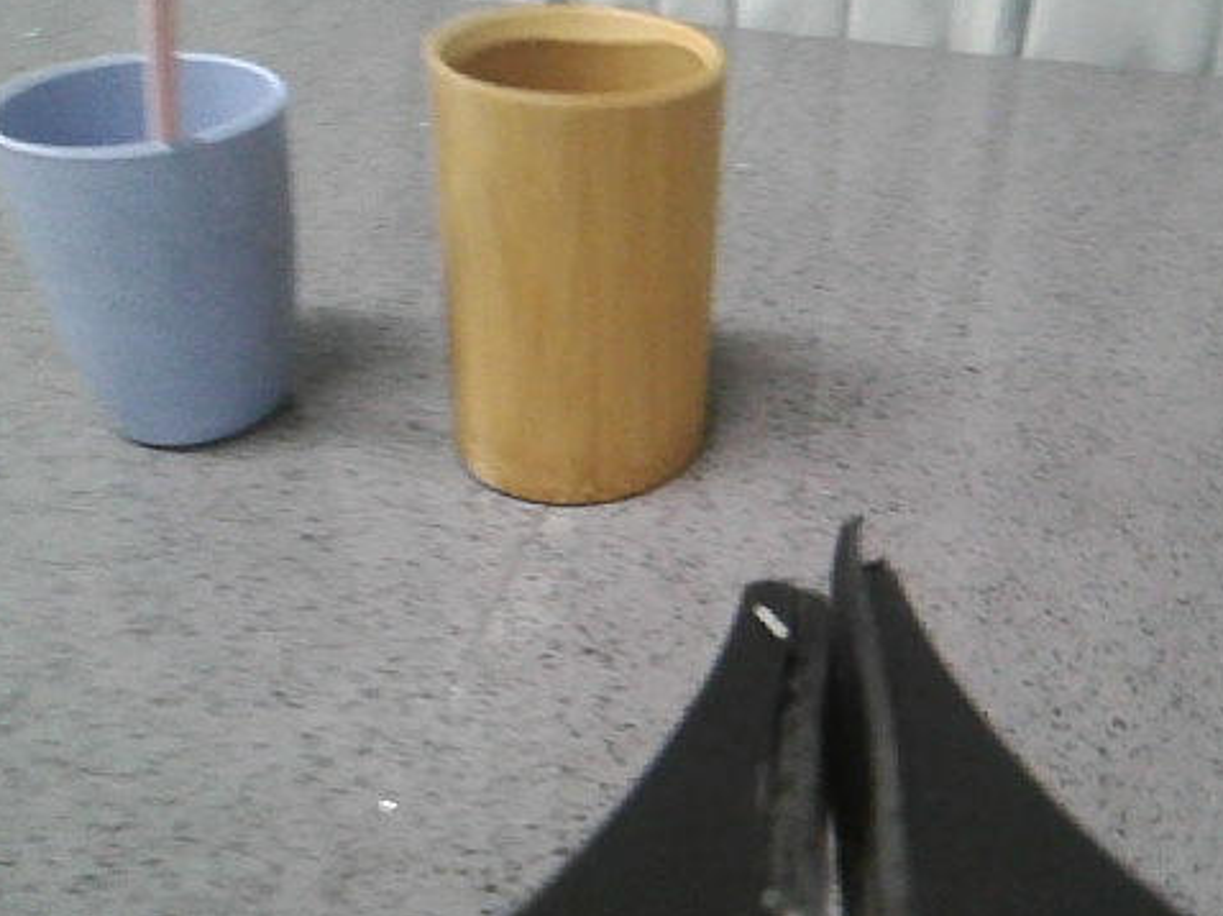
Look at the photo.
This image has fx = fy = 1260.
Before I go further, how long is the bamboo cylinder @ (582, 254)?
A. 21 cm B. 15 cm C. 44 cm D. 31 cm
B
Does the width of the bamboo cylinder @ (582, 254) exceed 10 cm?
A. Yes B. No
B
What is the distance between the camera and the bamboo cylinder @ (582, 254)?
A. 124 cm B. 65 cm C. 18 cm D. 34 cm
D
